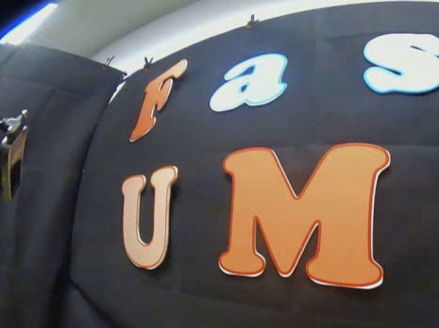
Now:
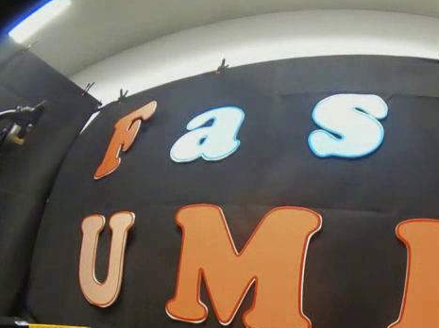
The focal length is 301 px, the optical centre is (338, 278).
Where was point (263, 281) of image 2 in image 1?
[327, 225]
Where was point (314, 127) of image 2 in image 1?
[368, 65]
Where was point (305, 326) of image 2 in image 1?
[376, 274]
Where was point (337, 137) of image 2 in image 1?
[396, 73]
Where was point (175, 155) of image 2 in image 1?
[215, 106]
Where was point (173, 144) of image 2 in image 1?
[212, 95]
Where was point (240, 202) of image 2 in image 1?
[294, 143]
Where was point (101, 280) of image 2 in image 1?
[147, 240]
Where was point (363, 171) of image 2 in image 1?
[431, 105]
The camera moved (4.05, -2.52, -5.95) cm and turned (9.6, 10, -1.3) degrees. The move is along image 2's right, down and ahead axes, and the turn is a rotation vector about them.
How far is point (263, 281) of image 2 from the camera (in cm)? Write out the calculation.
Same point in image 1: (327, 225)
Lens distortion: too large to triangulate
Estimated depth ≈ 60.7 cm
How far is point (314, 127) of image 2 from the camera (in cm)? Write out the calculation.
Same point in image 1: (368, 65)
Lens distortion: too large to triangulate
Estimated depth ≈ 64.3 cm
